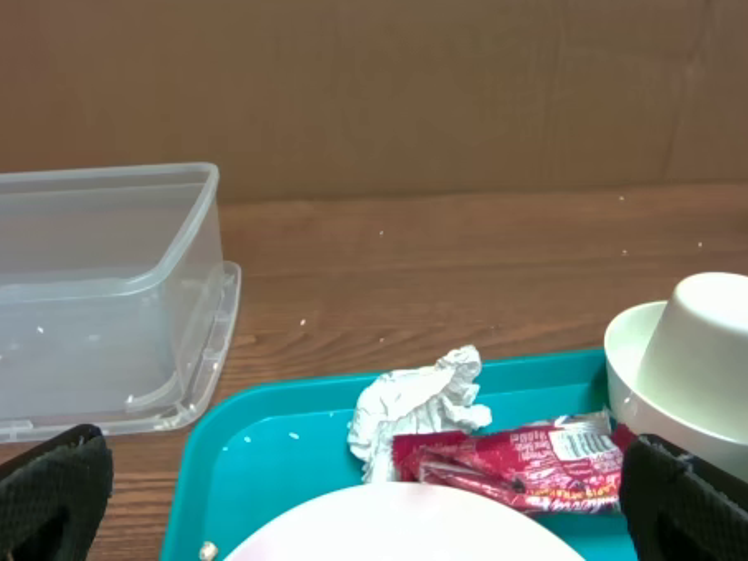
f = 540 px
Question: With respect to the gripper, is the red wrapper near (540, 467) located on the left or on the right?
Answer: Right.

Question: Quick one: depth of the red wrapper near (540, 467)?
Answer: 10.7 inches.

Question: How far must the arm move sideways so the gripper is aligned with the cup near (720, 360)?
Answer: 6.5 inches to the right.

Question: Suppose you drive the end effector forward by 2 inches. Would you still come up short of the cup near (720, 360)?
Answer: Yes.

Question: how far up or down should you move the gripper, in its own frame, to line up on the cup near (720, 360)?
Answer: 3.0 inches down.

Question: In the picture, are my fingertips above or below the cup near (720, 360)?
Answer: Below.

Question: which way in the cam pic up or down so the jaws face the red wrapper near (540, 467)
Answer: Down.

